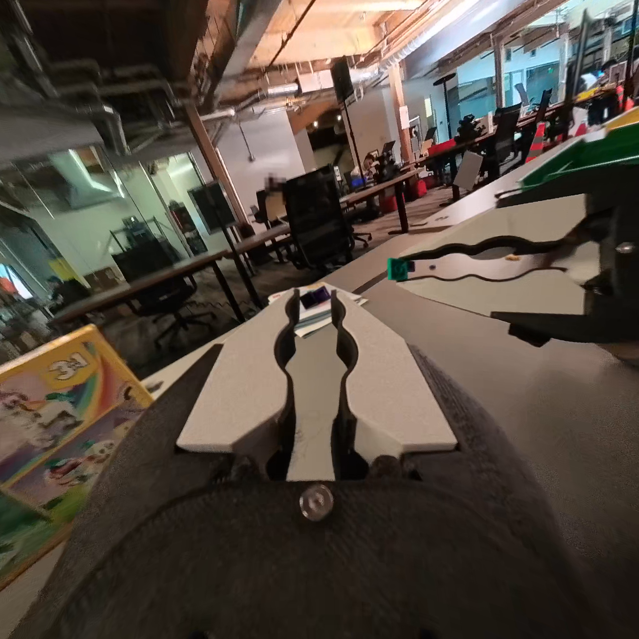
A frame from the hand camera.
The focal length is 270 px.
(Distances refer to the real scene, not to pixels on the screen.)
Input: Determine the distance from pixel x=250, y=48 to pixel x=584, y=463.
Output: 4.72 m
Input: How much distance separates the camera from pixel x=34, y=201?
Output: 4.47 m
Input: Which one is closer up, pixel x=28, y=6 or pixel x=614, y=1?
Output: pixel x=28, y=6
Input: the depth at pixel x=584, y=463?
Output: 0.15 m
